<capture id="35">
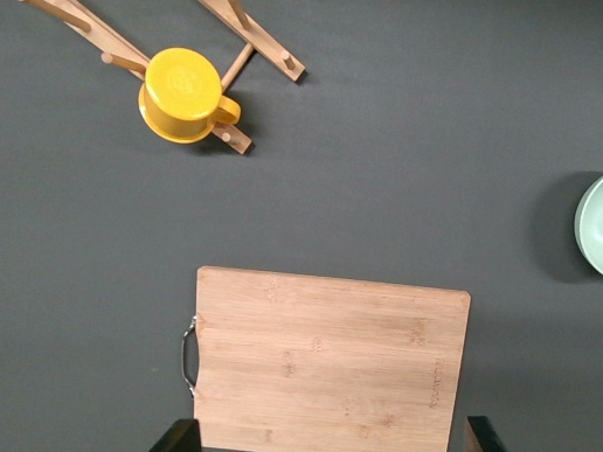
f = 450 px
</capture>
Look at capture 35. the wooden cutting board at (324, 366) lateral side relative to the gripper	left
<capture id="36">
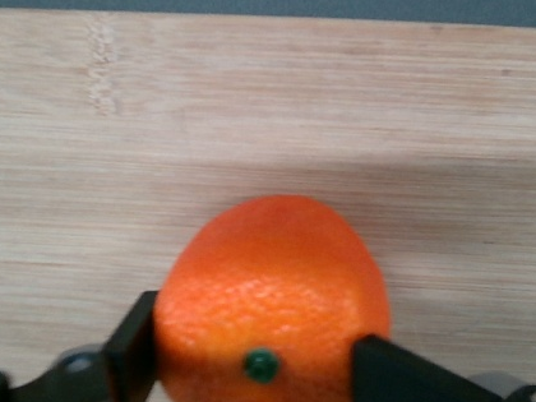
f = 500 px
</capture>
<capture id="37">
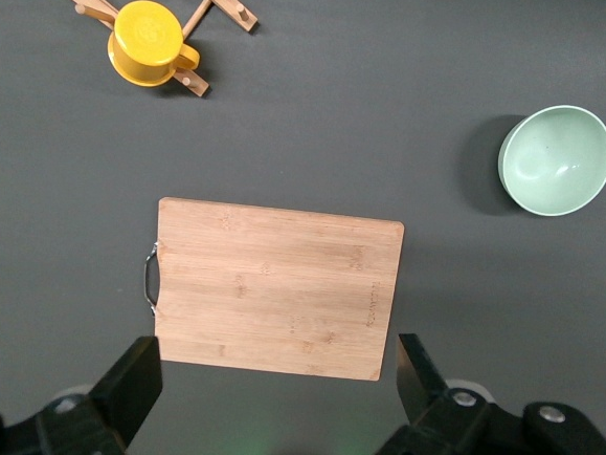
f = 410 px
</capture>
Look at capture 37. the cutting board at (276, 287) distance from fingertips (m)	0.402
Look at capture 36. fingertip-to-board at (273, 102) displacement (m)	right by 0.001, up by 0.076, forward by 0.008
